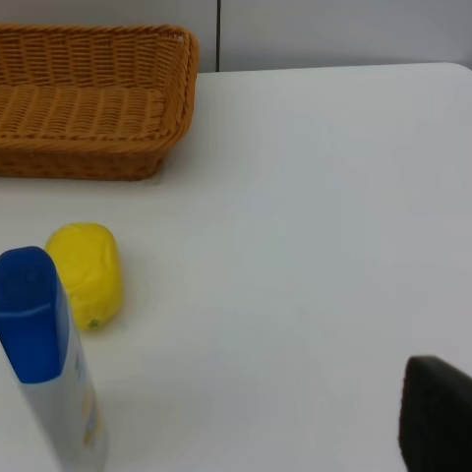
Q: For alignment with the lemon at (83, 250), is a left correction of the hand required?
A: Yes.
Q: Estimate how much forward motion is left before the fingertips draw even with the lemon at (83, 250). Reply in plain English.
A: The approach-axis offset between the TCP and the lemon at (83, 250) is 11.5 in.
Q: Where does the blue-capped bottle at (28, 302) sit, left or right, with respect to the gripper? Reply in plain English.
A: Relative to the gripper, the blue-capped bottle at (28, 302) is on the left.
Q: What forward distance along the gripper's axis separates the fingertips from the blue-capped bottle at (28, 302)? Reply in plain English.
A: The axial distance from the jaws to the blue-capped bottle at (28, 302) is 4.7 in.
